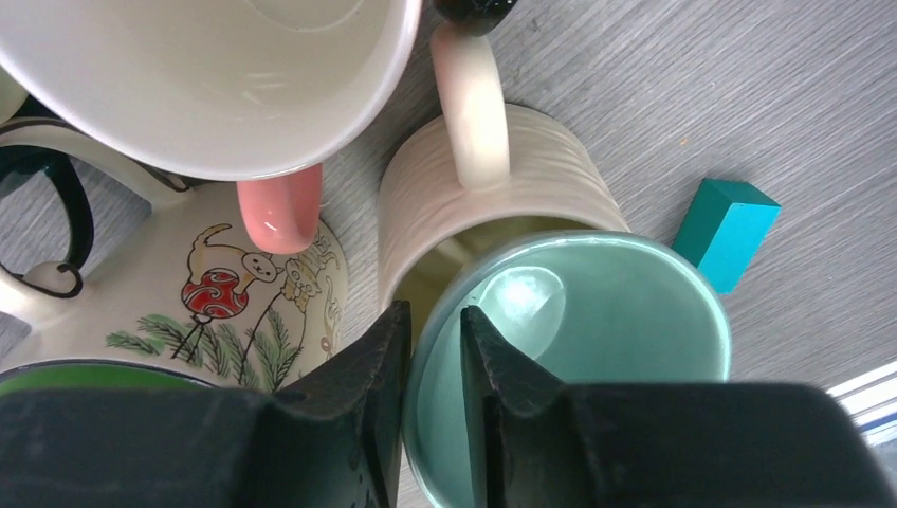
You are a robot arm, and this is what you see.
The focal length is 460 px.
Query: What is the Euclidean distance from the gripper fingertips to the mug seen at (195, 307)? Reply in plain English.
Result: Distance from the claw tips to the mug seen at (195, 307) is estimated at 74 millimetres.
